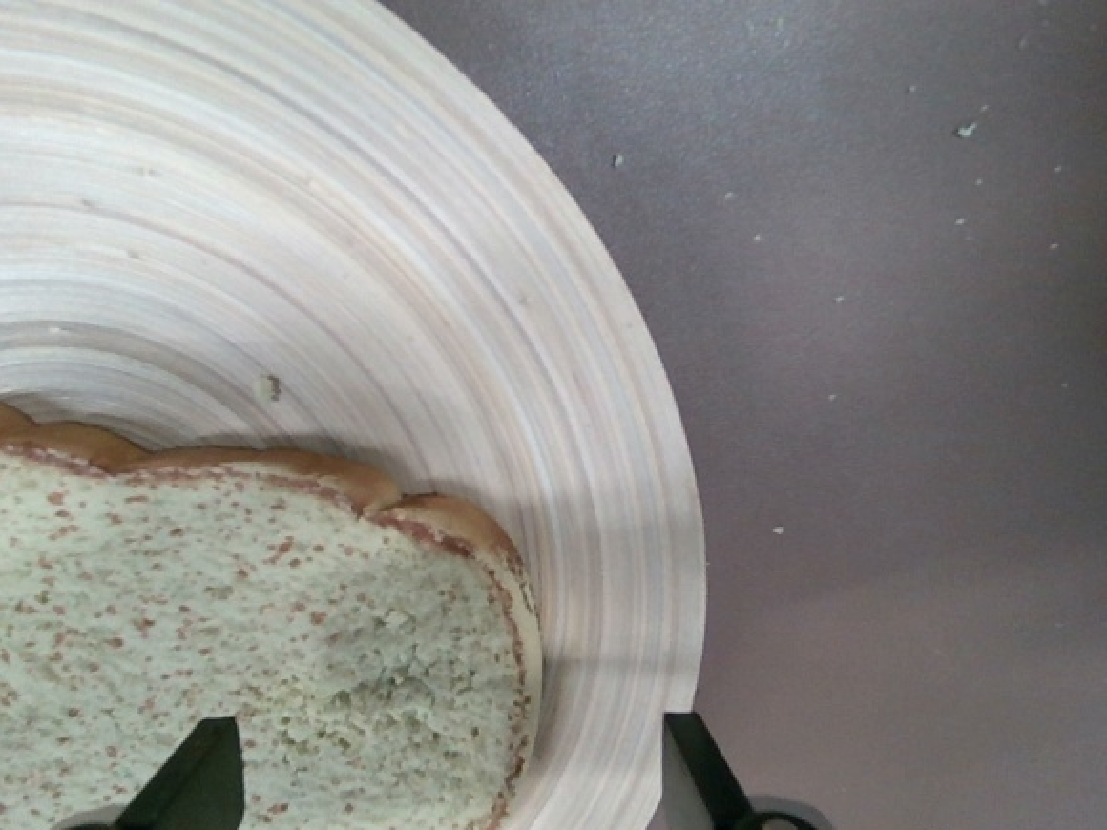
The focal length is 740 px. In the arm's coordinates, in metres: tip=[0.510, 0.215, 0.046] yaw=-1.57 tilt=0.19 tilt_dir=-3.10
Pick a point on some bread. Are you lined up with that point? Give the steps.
Bread: at (138, 592)
Spot straight below the gripper: (453, 713)
Error right in the image ≈ -0.070 m
Error up in the image ≈ 0.029 m
Image right, in the arm's axes = (cos(yaw), sin(yaw)) = (cos(-1.57), sin(-1.57)) = (0.001, -1.000)
Image up, in the arm's axes = (-sin(yaw), cos(yaw)) = (1.000, 0.001)
Move = error right × image right + error up × image up = -0.070 × (0.001, -1.000) + 0.029 × (1.000, 0.001) = (0.029, 0.070) m
Goal = tip + move = (0.510, 0.215) + (0.029, 0.070) = (0.539, 0.285) m
Distance to move = √(0.029² + 0.070²) = 0.076 m
Lined up (within 0.02 m)? 0.076 ≥ 0.02, so no
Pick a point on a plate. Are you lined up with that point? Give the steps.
Plate: at (180, 224)
Spot straight below the gripper: (453, 713)
Error right in the image ≈ -0.051 m
Error up in the image ≈ 0.107 m
Image right, in the arm's axes = (cos(yaw), sin(yaw)) = (cos(-1.57), sin(-1.57)) = (0.001, -1.000)
Image up, in the arm's axes = (-sin(yaw), cos(yaw)) = (1.000, 0.001)
Move = error right × image right + error up × image up = -0.051 × (0.001, -1.000) + 0.107 × (1.000, 0.001) = (0.107, 0.051) m
Goal = tip + move = (0.510, 0.215) + (0.107, 0.051) = (0.617, 0.266) m
Distance to move = √(0.107² + 0.051²) = 0.119 m
Lined up (within 0.02 m)? 0.119 ≥ 0.02, so no
